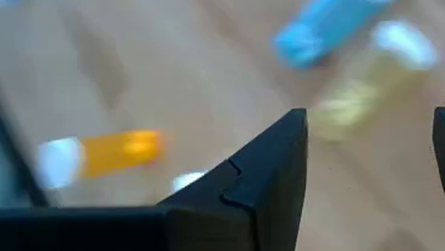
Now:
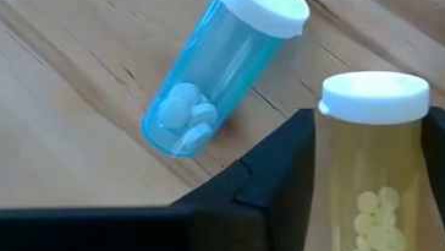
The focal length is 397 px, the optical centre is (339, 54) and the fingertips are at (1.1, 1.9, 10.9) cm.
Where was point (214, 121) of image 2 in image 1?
[319, 49]
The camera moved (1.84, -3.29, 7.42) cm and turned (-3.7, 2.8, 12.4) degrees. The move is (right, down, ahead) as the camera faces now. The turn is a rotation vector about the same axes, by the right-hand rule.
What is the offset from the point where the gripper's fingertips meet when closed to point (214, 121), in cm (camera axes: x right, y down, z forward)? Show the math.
Match in image 1: (319, 49)
Lens distortion: small
Without the rotation = (319, 49) rotated by (3.7, -2.8, -12.4) degrees = (296, 30)
Disparity in y = 30 - 121 = -91 px
Pixels from centre = 30 - 54 = -24 px
Depth = (focal length * move down - pixels from centre * move ahead) / disparity = (397 * (-3.29) - (-24) * 7.42) / (-91) = (-1306.13 - (-178.08)) / (-91) = -1128.05 / (-91) = 12.4 cm
Right of the camera = (x - centre x) * depth / focal length = (214 - 339) * 12.4 / 397 = -3.9 cm
Down from the camera = (y - centre y) * depth / focal length = (121 - 54) * 12.4 / 397 = 2.1 cm
From the fingertips = (right, down, depth) - fingertips = (-3.9, 2.1, 12.4) - (1.1, 1.9, 10.9) = (-5.0, 0.2, 1.5) cm
Would the fingertips close on that exact spot? maybe
